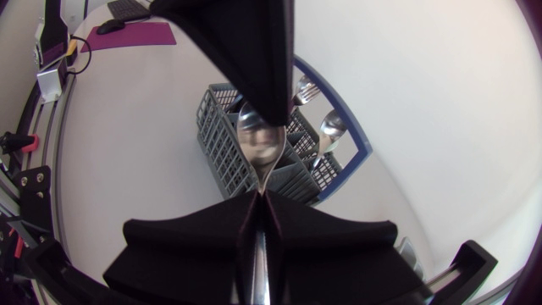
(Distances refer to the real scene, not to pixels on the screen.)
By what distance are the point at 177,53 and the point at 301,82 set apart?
0.42 m

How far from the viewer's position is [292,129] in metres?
0.34

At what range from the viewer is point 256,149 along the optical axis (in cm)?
11.1

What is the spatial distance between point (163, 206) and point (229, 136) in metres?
0.14

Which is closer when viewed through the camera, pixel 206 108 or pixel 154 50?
pixel 206 108

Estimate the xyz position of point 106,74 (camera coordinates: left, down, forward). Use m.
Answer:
(0.392, -0.170, 0.339)

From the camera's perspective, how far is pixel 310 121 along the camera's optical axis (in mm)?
573

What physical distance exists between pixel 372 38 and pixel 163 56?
29.19 inches

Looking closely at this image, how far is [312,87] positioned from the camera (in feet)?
1.05

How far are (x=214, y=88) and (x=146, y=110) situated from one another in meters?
0.17

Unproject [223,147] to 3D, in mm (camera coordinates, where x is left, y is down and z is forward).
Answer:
(57, 7, 268)

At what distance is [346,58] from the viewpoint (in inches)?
27.02

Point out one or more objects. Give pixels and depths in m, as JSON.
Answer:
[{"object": "spoon", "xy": [260, 144], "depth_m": 0.111}]

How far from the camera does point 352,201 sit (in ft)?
1.41

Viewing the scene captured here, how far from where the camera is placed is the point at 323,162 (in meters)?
0.31

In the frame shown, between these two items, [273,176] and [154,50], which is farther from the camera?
[154,50]

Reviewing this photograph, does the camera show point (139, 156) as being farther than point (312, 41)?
No

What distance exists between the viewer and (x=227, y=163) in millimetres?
267
